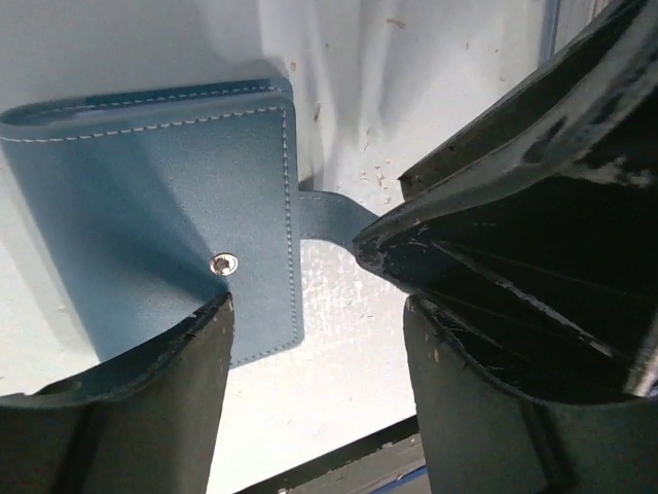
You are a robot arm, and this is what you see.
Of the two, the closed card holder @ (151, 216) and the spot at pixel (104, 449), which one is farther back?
the closed card holder @ (151, 216)

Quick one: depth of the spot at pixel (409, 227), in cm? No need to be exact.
12 centimeters

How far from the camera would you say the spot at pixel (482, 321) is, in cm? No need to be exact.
12 centimeters

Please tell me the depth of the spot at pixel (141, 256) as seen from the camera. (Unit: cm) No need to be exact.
13 centimeters

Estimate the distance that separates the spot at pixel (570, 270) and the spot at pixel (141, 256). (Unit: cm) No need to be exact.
11 centimeters

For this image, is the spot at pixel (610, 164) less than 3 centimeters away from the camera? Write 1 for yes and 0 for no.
0

